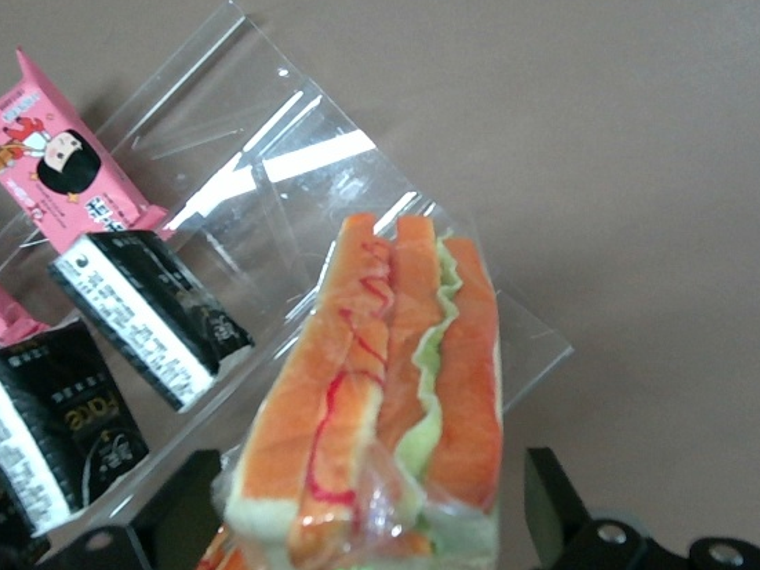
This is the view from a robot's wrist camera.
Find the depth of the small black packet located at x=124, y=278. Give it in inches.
about 7.8 in
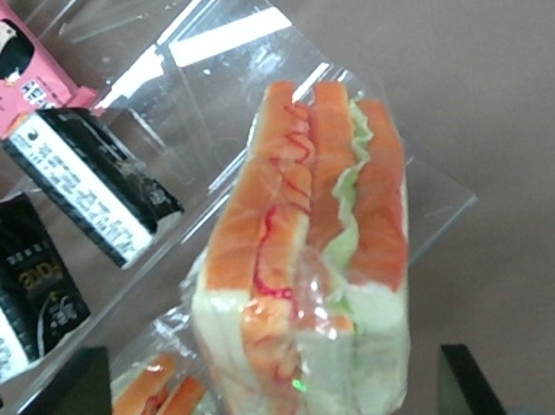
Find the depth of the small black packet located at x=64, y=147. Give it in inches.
about 9.2 in
